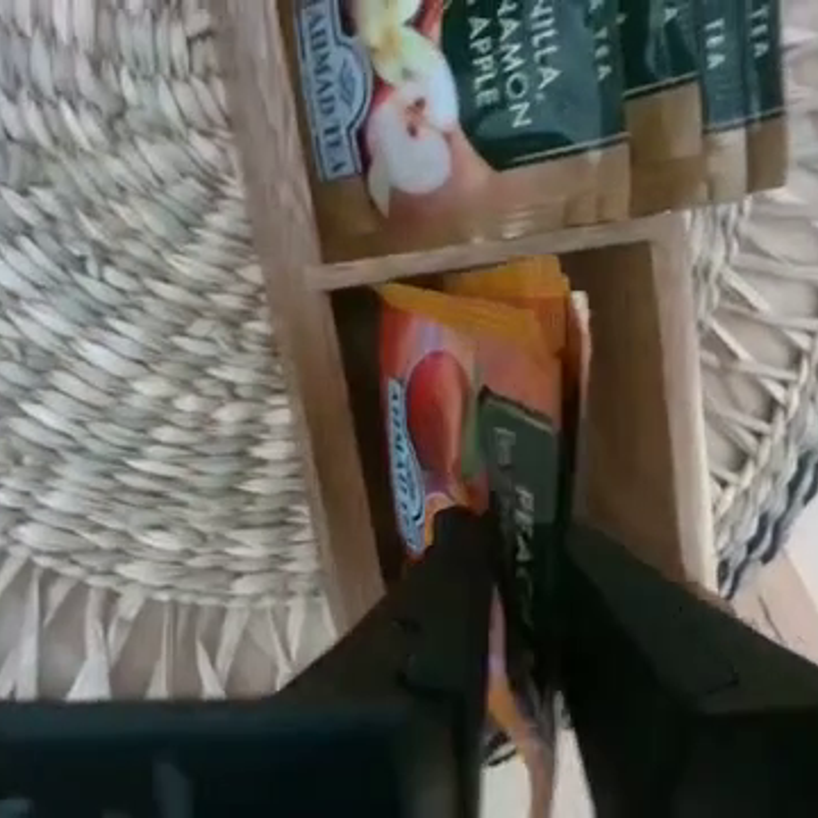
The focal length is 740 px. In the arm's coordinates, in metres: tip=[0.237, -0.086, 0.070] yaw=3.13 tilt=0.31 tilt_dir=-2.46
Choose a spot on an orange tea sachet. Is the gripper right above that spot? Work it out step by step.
Orange tea sachet: at (448, 432)
Going straight down, the gripper lands at: (410, 437)
Gap right in the image ≈ -0.009 m, ignoring height (the point only appears right of the landing spot because of the viewpoint)
Gap up in the image ≈ 0.016 m
Image right, in the arm's axes = (cos(yaw), sin(yaw)) = (cos(3.13), sin(3.13)) = (-1.000, 0.012)
Image up, in the arm's axes = (-sin(yaw), cos(yaw)) = (-0.012, -1.000)
Move = gap right * image right + gap up * image up = -0.009 * (-1.000, 0.012) + 0.016 * (-0.012, -1.000) = (0.009, -0.016) m
New position = tip + move = (0.237, -0.086) + (0.009, -0.016) = (0.246, -0.102) m
Distance to move = sqrt(0.009^2 + (-0.016)^2) = 0.018 m
Lined up (within 0.02 m)? 0.018 < 0.02, so yes
